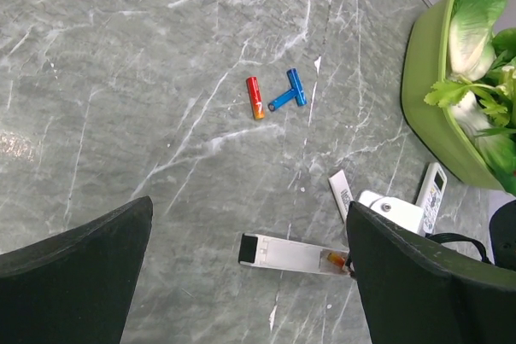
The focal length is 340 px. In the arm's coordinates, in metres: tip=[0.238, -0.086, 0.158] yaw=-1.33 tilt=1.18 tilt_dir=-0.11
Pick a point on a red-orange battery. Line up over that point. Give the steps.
Red-orange battery: pixel (252, 80)
Where the gripper would land: (132, 212)
Offset right in the picture ≈ 0.106 m
Offset up in the picture ≈ 0.138 m
Picture right, in the arm's axes = (cos(yaw), sin(yaw)) = (cos(-1.33), sin(-1.33)) = (0.238, -0.971)
Picture up, in the arm's axes = (-sin(yaw), cos(yaw)) = (0.971, 0.238)
Move = offset right × picture right + offset up × picture up = 0.106 × (0.238, -0.971) + 0.138 × (0.971, 0.238) = (0.159, -0.070) m
New position = tip + move = (0.238, -0.086) + (0.159, -0.070) = (0.397, -0.156) m
Length of the move = √(0.159² + (-0.070)²) = 0.174 m
Lined up before the move (within 0.02 m)? 0.174 ≥ 0.02, so no
